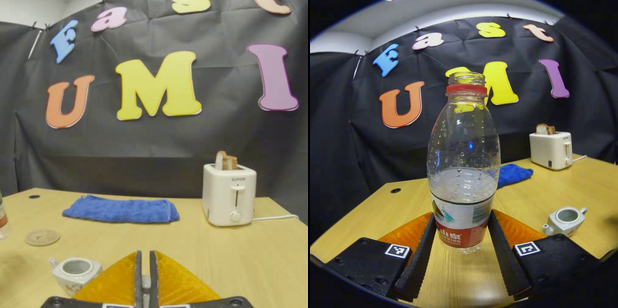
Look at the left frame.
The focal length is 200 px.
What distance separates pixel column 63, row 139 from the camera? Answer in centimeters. Approximately 102.8 centimetres.
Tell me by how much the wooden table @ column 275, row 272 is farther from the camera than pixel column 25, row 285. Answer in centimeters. Approximately 4.2 centimetres.
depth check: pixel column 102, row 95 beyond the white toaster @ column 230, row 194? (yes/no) Yes.
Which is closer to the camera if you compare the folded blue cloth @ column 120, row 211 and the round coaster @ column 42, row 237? The round coaster.
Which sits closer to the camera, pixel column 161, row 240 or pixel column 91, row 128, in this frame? Pixel column 161, row 240.
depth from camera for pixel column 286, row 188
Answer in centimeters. Approximately 65.5 centimetres.
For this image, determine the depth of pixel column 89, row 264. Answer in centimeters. Approximately 22.2 centimetres.
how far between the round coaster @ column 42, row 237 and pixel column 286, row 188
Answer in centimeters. Approximately 85.0 centimetres.
